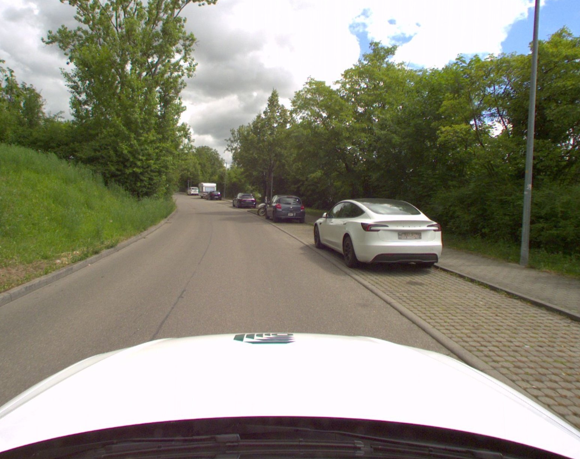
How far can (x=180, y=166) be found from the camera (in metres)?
29.4

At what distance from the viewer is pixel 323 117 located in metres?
23.2

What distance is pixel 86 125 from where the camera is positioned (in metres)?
20.4

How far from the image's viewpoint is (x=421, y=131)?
13.2 m

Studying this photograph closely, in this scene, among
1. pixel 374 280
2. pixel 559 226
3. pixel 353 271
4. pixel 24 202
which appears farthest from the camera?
pixel 24 202

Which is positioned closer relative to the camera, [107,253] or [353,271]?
[353,271]

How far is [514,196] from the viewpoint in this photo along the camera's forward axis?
976cm

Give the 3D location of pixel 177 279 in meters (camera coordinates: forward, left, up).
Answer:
(6.76, 2.15, -0.91)

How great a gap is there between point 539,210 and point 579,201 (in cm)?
74

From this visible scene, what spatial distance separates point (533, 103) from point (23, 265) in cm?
1199

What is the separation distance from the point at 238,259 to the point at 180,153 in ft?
77.1

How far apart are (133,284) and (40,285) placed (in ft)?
5.14

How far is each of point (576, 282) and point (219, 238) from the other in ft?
31.7

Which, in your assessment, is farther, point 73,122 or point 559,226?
point 73,122

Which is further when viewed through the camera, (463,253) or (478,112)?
(478,112)

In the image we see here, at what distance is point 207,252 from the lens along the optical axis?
989 centimetres

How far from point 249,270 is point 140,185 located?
15.6 m

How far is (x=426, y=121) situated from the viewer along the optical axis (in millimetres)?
13417

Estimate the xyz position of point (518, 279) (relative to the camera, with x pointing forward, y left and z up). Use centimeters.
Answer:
(688, -395, -82)

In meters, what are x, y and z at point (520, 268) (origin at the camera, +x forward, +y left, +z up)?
(7.89, -4.57, -0.74)

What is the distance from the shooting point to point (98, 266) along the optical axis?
7937mm

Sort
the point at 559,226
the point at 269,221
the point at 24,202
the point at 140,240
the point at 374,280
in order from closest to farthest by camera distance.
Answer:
the point at 374,280, the point at 559,226, the point at 24,202, the point at 140,240, the point at 269,221

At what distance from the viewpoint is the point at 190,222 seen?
19.6 m
